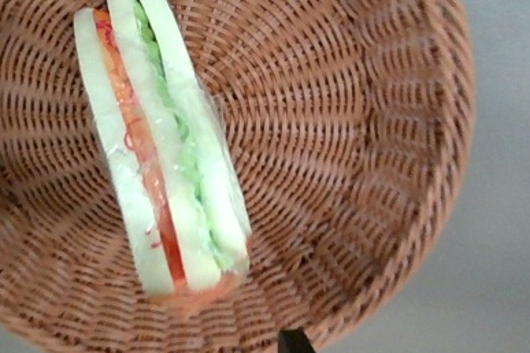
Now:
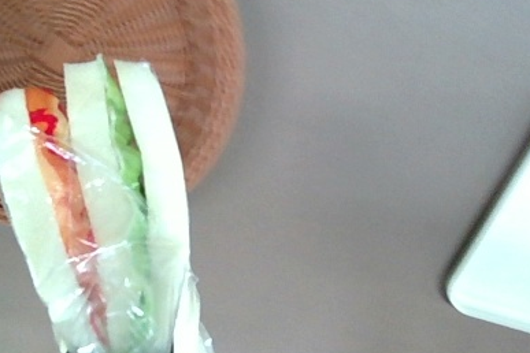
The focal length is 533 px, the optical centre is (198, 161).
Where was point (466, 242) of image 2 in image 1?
out of view
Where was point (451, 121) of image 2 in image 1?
out of view
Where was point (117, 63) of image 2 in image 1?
moved
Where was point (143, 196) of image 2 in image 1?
moved
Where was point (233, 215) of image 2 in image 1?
[427, 321]
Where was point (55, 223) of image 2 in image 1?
moved
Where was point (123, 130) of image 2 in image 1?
moved
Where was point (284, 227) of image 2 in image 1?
[503, 332]
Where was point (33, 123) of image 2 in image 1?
moved
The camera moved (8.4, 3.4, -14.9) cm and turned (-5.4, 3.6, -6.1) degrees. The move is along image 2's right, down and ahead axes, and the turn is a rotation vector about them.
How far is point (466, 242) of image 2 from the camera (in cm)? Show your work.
Match in image 1: out of view, so can't triangulate
Depth by eye ≈ 52.3 cm
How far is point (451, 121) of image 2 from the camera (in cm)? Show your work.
Match in image 1: out of view, so can't triangulate
Depth by eye ≈ 47.3 cm
